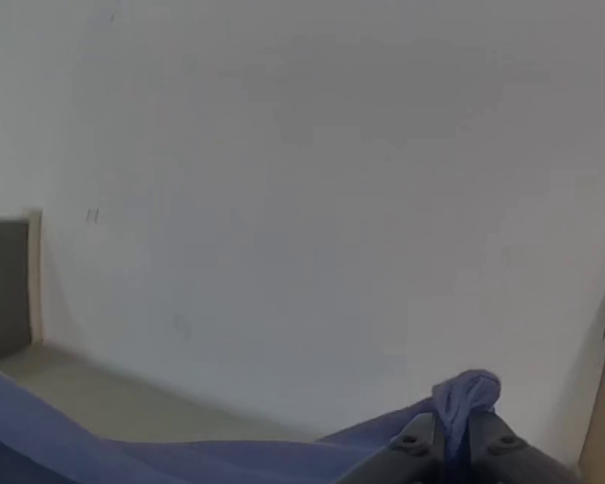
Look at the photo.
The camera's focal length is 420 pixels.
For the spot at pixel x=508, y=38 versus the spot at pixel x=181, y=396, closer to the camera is the spot at pixel x=508, y=38.
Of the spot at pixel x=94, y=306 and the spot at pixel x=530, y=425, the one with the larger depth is the spot at pixel x=94, y=306.
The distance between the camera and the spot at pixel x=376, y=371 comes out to 818 mm.
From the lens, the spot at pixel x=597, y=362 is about 647 mm away.
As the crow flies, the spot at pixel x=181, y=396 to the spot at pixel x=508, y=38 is 1068 mm.
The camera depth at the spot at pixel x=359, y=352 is 829 mm.
